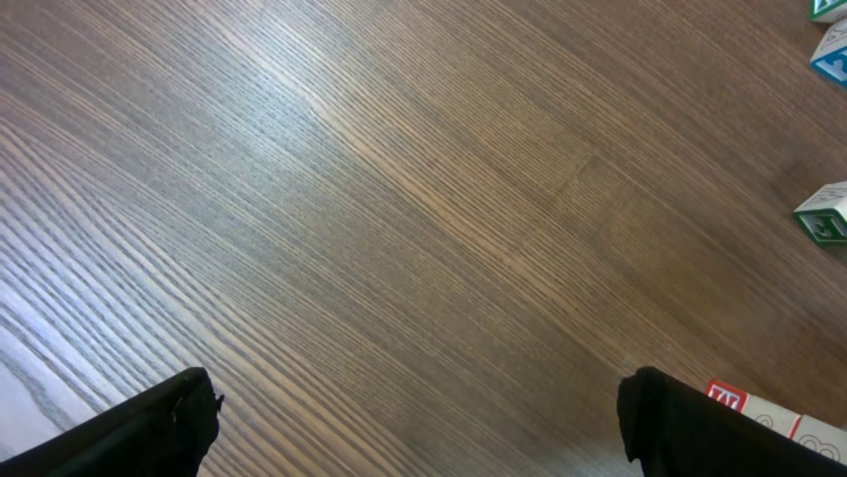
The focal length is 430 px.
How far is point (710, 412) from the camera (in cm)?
7.2
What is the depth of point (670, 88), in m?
0.29
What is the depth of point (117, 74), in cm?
26.3
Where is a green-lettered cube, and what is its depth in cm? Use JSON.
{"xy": [822, 212], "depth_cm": 27.1}
